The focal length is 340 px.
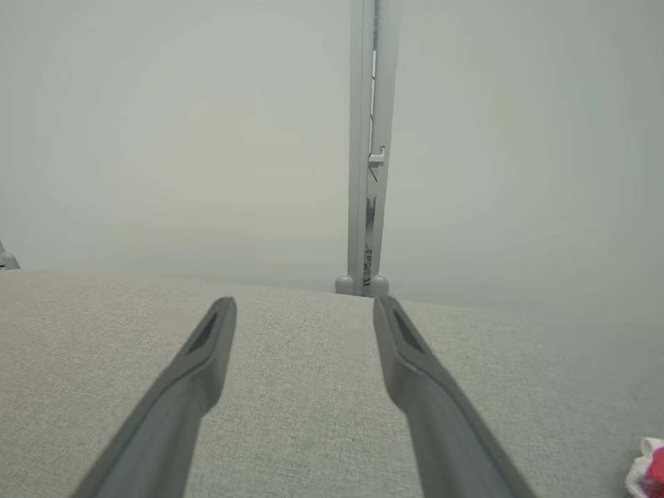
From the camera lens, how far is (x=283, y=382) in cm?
28.4

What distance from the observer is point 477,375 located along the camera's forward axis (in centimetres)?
30.4

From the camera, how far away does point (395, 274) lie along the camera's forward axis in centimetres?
73.7

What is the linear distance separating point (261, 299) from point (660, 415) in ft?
1.268

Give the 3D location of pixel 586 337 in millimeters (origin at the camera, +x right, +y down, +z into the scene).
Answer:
(265, 93, 372)

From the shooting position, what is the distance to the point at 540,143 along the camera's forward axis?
1.932ft

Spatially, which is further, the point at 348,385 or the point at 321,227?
the point at 321,227

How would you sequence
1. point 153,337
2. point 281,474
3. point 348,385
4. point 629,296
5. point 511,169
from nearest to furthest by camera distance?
1. point 281,474
2. point 348,385
3. point 153,337
4. point 511,169
5. point 629,296

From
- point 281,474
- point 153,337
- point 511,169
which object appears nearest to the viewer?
point 281,474

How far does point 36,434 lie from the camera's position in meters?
0.226

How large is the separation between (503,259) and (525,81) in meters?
0.298

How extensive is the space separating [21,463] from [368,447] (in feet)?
0.813

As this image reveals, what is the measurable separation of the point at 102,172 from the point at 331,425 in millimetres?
770

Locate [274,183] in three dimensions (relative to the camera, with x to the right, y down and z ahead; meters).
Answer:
(-0.116, -0.129, 0.683)

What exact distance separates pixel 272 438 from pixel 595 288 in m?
0.690

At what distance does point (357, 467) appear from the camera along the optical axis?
0.217 m

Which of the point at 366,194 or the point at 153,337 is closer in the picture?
the point at 153,337

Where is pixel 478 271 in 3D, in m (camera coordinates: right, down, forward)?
(0.284, 0.045, 0.697)

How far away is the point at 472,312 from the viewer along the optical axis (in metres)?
0.410

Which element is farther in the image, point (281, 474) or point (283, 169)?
point (283, 169)

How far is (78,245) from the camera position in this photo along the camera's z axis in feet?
2.718

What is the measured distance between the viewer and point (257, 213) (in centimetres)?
71.5

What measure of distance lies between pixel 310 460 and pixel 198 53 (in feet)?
2.161
